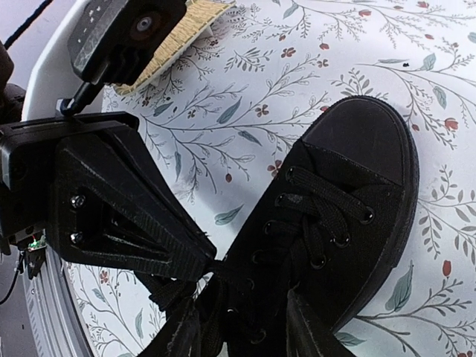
Would turning the camera to the right make the shoe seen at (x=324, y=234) drift toward the edge of the frame?
Answer: no
If the shoe were dragged vertically to the bottom of the photo, would the bottom-left quarter contain it?
Answer: no
